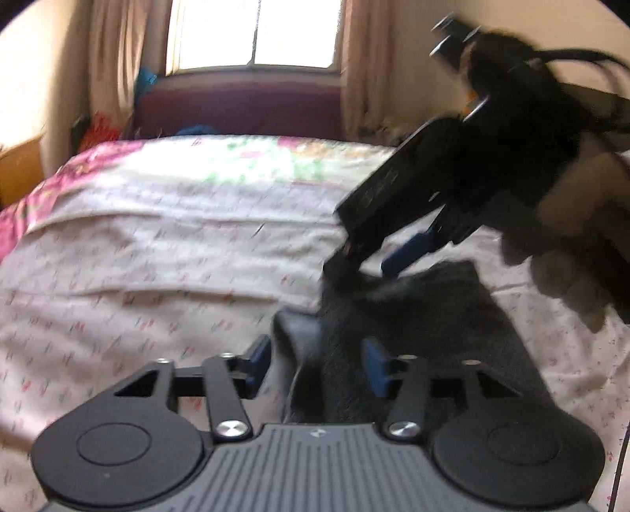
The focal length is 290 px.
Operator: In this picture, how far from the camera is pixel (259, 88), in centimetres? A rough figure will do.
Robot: 177 centimetres
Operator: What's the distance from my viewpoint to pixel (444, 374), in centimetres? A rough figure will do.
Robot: 9 centimetres
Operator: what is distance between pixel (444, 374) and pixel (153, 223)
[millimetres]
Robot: 441 millimetres
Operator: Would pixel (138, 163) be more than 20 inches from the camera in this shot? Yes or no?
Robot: yes
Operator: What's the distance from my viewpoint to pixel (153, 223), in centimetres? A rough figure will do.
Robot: 40 centimetres
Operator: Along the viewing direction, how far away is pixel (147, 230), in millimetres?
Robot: 379 millimetres
